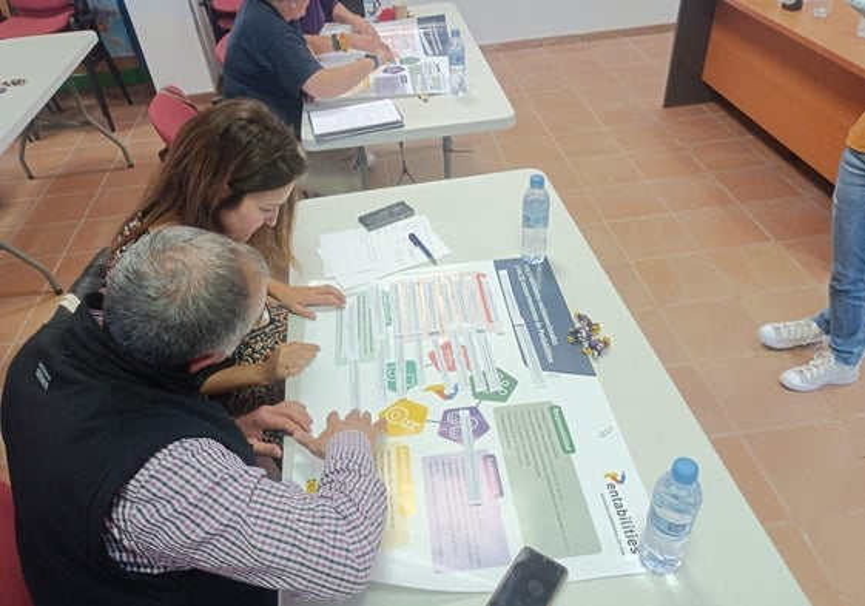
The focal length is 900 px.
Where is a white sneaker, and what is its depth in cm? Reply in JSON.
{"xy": [819, 373], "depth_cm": 269.4}
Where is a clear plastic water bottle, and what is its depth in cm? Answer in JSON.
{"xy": [671, 517], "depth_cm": 137.7}
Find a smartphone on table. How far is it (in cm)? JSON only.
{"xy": [529, 580], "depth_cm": 141.6}
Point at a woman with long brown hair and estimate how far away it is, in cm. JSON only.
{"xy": [252, 210], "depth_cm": 193.0}
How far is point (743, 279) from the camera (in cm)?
320.6
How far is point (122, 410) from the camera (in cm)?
136.8
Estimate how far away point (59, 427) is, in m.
1.369
